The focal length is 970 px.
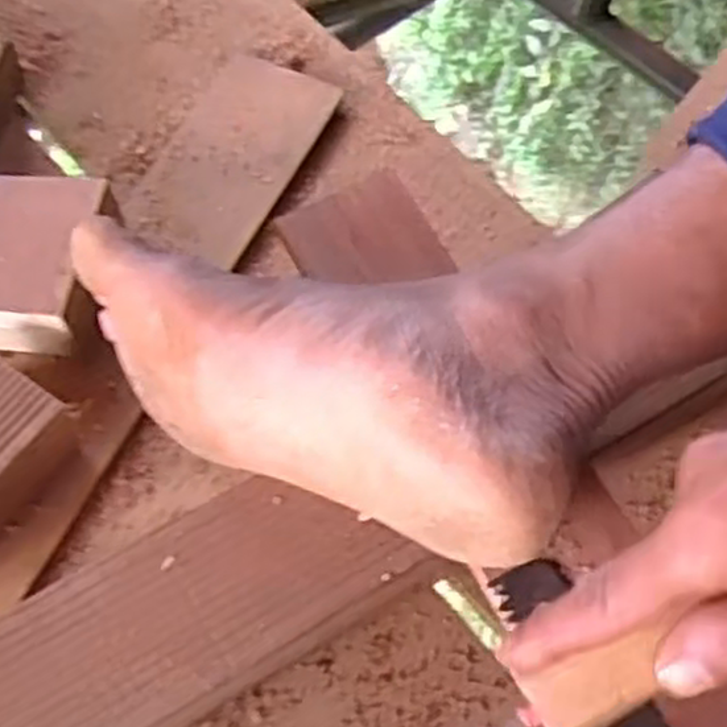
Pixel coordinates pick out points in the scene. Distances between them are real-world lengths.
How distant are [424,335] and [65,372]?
23.5 cm

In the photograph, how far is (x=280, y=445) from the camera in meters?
0.388

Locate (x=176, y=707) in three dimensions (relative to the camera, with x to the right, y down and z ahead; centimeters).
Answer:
(-7.3, 13.4, 37.1)

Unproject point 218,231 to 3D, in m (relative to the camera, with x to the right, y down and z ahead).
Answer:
(-0.084, -0.076, 0.559)

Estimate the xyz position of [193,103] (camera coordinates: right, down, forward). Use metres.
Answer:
(-0.106, -0.162, 0.603)

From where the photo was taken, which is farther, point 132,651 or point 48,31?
point 48,31

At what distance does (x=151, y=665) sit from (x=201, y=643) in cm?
2.1

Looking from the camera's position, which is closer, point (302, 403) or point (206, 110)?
point (302, 403)

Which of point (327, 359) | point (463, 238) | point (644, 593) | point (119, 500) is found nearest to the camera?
point (644, 593)

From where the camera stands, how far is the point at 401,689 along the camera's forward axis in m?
0.462

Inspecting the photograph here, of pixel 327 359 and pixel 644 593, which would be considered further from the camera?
pixel 327 359

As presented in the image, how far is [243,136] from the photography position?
0.591 m

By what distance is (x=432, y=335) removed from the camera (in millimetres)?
372

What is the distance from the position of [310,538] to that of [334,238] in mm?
143

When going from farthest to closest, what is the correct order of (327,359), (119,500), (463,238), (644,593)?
(463,238) > (119,500) > (327,359) > (644,593)

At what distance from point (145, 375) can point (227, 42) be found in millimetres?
317

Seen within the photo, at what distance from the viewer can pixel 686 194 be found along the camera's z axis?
1.287 ft

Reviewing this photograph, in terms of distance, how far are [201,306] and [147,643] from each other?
13.5cm

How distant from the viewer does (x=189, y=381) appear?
0.388m

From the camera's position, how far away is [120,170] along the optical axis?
0.581 meters

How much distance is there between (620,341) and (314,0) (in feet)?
3.509

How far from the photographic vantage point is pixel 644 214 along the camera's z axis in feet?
1.293

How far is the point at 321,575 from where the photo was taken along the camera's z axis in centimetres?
39.8
